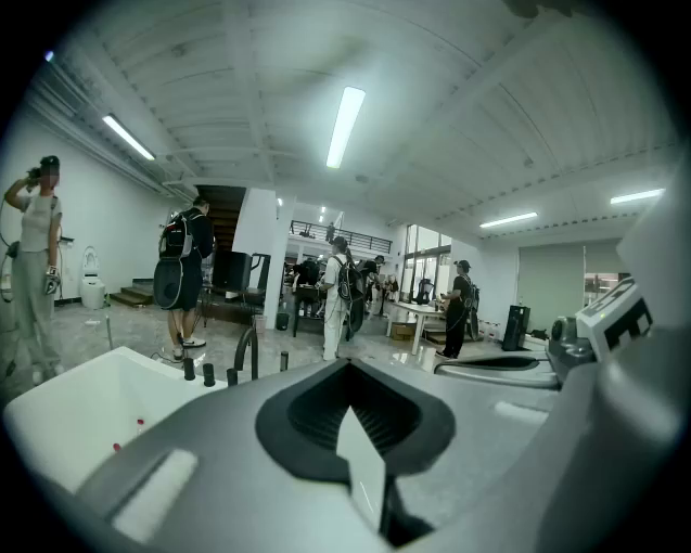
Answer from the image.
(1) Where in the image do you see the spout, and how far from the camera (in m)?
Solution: column 240, row 352, 0.36 m
